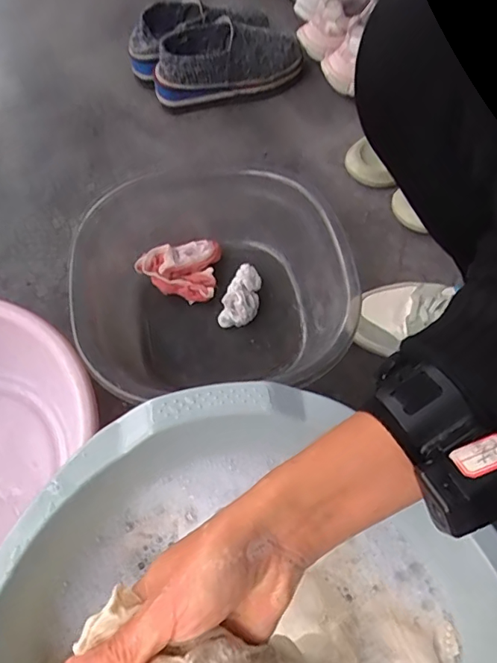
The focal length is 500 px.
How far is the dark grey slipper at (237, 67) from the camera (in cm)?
80.4
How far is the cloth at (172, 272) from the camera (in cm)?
63.6
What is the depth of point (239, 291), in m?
0.598
